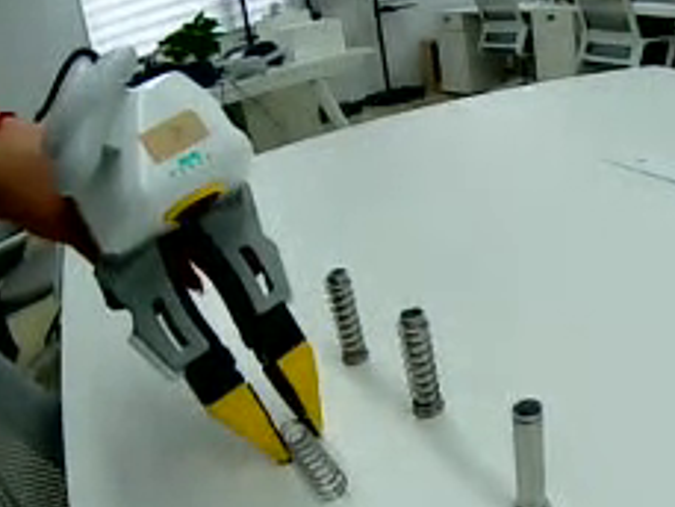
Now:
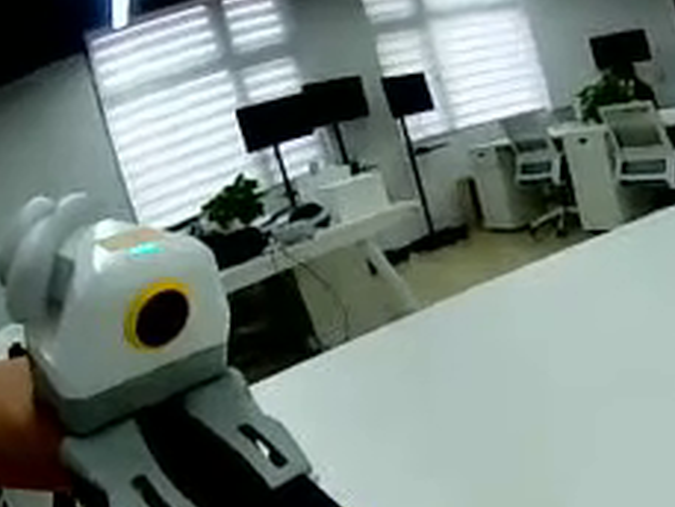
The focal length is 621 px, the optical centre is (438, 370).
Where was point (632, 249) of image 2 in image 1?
[577, 94]
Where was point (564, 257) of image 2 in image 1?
[512, 94]
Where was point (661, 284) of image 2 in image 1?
[592, 123]
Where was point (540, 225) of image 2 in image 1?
hidden
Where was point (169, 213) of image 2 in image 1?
[128, 49]
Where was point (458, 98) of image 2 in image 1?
out of view
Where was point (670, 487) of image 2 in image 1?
[561, 263]
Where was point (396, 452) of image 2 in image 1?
[310, 227]
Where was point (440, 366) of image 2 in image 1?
[365, 168]
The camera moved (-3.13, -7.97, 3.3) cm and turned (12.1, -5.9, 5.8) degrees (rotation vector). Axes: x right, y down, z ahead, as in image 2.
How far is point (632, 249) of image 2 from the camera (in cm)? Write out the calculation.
Match in image 1: (577, 94)
Lens distortion: too large to triangulate
Depth by eye: about 100.0 cm
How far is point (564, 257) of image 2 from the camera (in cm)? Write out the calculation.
Match in image 1: (512, 94)
Lens distortion: too large to triangulate
Depth by eye: about 104.9 cm
